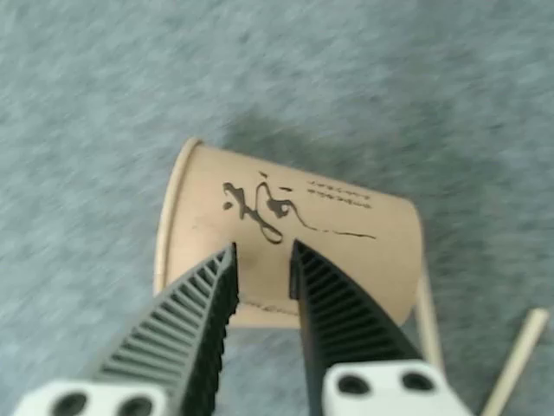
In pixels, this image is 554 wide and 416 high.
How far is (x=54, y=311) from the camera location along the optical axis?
19.5 cm

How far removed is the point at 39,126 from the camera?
0.654ft

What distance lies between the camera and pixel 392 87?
0.19m

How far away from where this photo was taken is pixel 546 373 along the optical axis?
0.593 ft

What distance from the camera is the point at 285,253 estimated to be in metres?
0.14

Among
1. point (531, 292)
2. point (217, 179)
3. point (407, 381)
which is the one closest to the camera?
point (407, 381)

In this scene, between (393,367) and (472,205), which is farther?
(472,205)

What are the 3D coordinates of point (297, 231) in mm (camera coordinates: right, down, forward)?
(8, 8, 142)

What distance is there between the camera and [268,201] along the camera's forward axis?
0.469 ft

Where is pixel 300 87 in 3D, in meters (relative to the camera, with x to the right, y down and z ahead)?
(0.012, -0.060, 0.192)

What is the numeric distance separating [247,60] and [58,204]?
11.8cm

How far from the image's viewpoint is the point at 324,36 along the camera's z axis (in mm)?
192

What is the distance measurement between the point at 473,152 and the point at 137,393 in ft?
0.58

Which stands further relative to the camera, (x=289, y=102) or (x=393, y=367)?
(x=289, y=102)

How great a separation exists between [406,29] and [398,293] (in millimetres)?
127

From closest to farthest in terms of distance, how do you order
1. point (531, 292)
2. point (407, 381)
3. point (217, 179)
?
point (407, 381) → point (217, 179) → point (531, 292)

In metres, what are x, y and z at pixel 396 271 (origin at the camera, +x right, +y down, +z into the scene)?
(0.046, 0.023, 0.148)

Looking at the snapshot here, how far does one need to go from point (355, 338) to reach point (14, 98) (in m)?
0.21

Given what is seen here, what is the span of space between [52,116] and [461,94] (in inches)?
7.97

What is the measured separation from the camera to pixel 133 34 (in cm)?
19.9

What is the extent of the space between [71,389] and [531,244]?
19.3cm

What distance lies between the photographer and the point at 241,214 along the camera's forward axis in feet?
0.46
